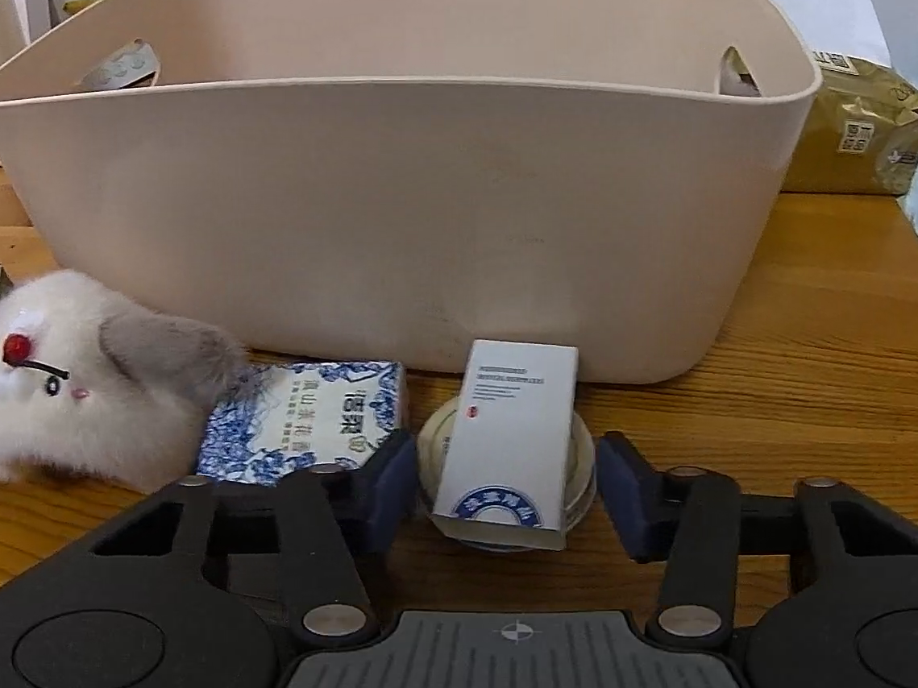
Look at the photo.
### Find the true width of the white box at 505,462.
around 2.8 cm

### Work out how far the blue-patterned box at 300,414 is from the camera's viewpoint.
around 17.4 cm

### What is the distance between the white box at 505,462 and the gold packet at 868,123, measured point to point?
around 27.1 cm

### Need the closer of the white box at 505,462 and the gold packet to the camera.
the white box

